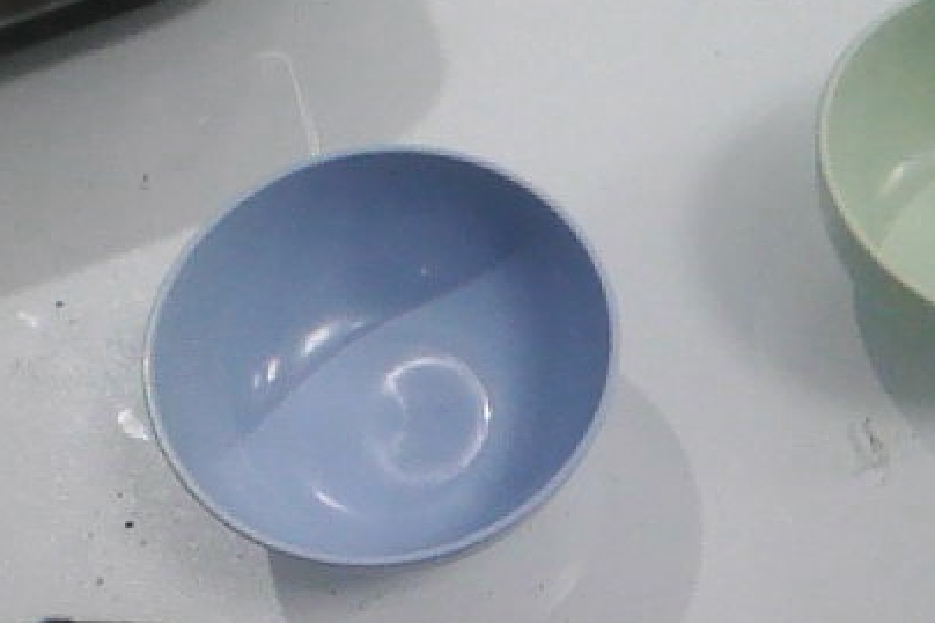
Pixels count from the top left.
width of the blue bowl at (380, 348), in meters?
0.132 m.

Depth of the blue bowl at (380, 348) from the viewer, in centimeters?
37.3 cm.

